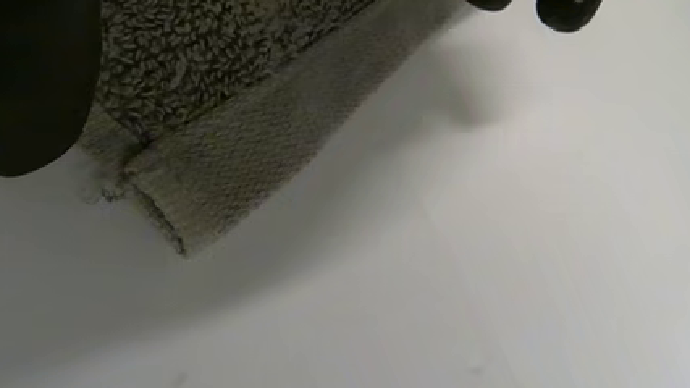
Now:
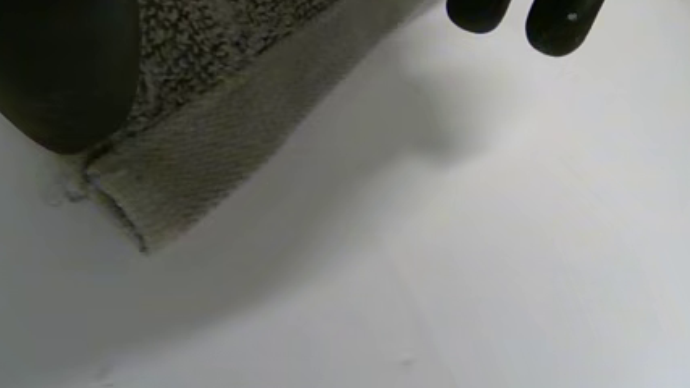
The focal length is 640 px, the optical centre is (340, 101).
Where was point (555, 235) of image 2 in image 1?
[610, 240]
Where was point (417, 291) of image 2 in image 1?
[480, 297]
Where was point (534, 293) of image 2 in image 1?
[593, 300]
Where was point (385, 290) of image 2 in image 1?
[449, 295]
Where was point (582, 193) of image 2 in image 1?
[635, 197]
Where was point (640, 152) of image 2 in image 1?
[686, 157]
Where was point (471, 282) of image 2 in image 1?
[531, 288]
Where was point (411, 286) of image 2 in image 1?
[474, 292]
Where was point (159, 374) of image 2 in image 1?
[230, 381]
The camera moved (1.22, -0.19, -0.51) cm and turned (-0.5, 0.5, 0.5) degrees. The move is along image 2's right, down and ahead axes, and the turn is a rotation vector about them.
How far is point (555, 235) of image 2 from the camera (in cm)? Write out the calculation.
Match in image 1: (610, 240)
Lens distortion: small
With the camera's turn undone = (610, 240) rotated by (0.5, -0.5, -0.5) degrees = (604, 231)
Parallax in x = 604 - 555 = 49 px
Pixels from centre = 604 - 340 = 264 px
Depth = (focal length * move right - pixels from centre * move ahead) / parallax = (640 * 1.22 - 264 * (-0.51)) / 49 = (780.8 - (-134.64)) / 49 = 915.44 / 49 = 18.7 cm
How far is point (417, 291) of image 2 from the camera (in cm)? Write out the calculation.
Match in image 1: (480, 297)
Lens distortion: small
With the camera's turn undone = (480, 297) rotated by (0.5, -0.5, -0.5) degrees = (475, 289)
Parallax in x = 475 - 417 = 58 px
Pixels from centre = 475 - 340 = 135 px
Depth = (focal length * move right - pixels from centre * move ahead) / parallax = (640 * 1.22 - 135 * (-0.51)) / 58 = (780.8 - (-68.85)) / 58 = 849.65 / 58 = 14.6 cm
